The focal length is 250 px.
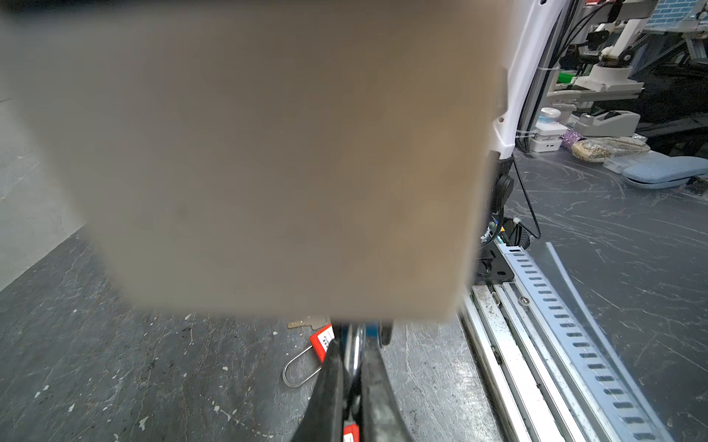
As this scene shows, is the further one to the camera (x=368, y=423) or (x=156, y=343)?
(x=156, y=343)

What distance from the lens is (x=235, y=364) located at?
29.0cm

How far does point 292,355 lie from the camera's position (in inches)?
11.55

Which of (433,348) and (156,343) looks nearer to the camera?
(433,348)

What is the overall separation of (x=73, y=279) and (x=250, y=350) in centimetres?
35.2

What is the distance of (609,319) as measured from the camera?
30.0 centimetres

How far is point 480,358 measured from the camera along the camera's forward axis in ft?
0.929

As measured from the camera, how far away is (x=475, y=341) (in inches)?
11.68

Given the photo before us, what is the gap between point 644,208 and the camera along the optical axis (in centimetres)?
44.5

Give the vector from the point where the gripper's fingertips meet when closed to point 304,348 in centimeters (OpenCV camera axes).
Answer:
(-5.7, 10.6, 20.4)

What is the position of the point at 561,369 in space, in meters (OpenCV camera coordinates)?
(0.221, 0.160, 0.264)

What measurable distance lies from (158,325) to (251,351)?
0.145 metres

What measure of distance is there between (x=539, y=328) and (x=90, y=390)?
523 mm

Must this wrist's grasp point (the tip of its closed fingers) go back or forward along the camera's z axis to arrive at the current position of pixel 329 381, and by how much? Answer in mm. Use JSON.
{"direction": "back", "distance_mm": 23}

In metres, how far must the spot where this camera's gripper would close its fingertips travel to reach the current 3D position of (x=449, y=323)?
0.263

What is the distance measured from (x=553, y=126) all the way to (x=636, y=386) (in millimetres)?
549

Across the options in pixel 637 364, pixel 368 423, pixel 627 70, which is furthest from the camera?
pixel 627 70

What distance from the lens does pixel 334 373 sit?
0.242ft

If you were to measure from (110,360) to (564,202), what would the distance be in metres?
0.743

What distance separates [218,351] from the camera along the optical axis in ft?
0.994

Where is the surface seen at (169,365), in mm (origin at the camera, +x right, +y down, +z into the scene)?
(-218, 173, 294)

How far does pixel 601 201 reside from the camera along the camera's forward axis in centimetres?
46.9

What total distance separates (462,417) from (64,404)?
421 mm

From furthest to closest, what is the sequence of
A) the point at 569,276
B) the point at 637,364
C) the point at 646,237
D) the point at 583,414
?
1. the point at 646,237
2. the point at 569,276
3. the point at 637,364
4. the point at 583,414

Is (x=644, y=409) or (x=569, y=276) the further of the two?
(x=569, y=276)

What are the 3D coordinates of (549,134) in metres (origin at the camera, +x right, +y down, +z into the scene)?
(0.479, -0.172, 0.605)

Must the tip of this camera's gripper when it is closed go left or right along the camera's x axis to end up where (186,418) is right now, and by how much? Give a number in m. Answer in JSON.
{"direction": "left", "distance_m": 0.169}
